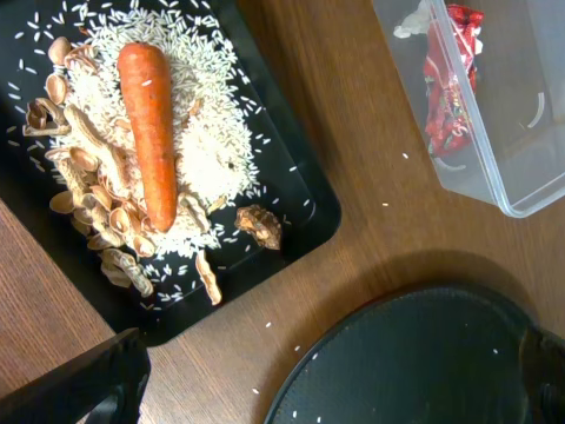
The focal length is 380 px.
Q: The carrot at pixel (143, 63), relative to the gripper: left side or right side?
A: left
Q: You're trying to reach the red snack wrapper. Move left or right?
A: right
Q: In the end effector frame, what up/down move lines me up with the carrot, in inches? No need to be exact.
A: up: 2
Q: If the end effector travels 6 in straight along where it's pointed, does it stop short of the carrot?
A: yes
